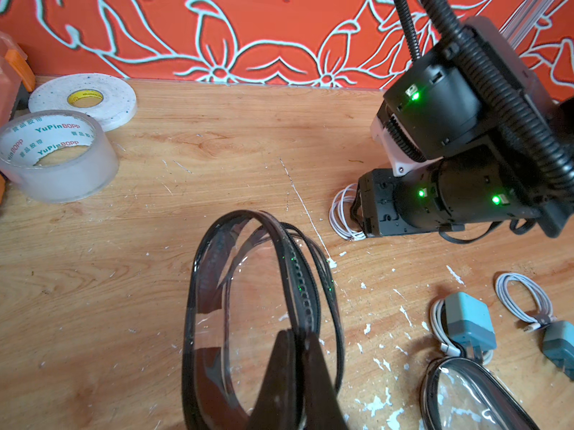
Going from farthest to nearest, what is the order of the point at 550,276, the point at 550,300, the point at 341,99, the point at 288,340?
the point at 341,99 > the point at 550,276 > the point at 550,300 > the point at 288,340

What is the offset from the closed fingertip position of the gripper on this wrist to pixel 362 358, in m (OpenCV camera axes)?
(0.070, 0.087, 0.146)

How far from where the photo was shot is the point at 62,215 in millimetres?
275

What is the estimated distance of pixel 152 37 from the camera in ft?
1.267

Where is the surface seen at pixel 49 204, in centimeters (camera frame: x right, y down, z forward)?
(-25.6, -1.1, 27.9)

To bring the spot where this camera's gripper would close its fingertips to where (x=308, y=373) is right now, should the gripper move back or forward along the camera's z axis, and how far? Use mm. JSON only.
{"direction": "back", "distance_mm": 23}

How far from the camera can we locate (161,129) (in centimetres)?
37.1

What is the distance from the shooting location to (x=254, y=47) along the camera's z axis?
44.1cm

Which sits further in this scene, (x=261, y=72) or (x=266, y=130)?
(x=261, y=72)

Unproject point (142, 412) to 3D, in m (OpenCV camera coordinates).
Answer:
(-0.111, 0.144, 0.200)

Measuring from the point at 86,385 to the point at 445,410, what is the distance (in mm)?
316

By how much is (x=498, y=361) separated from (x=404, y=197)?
212 mm

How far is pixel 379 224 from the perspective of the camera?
9.36 inches

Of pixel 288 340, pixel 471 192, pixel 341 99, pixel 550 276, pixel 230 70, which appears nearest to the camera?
pixel 288 340

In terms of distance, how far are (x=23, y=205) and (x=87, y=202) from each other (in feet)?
0.183

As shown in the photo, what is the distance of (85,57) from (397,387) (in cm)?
58.6

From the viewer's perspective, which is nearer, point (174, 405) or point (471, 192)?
point (471, 192)

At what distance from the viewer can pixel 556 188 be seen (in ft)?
0.385

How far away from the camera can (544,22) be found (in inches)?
19.81

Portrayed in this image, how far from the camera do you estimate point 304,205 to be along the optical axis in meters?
0.334

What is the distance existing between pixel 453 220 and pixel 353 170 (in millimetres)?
212

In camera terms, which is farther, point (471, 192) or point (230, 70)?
point (230, 70)

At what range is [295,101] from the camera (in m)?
0.465

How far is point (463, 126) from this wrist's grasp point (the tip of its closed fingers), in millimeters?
151

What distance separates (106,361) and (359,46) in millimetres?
606

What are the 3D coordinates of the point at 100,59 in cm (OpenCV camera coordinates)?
(-29.0, -22.9, 39.4)

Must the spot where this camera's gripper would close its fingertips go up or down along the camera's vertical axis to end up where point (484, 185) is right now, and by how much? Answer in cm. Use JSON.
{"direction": "up", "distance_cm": 6.6}
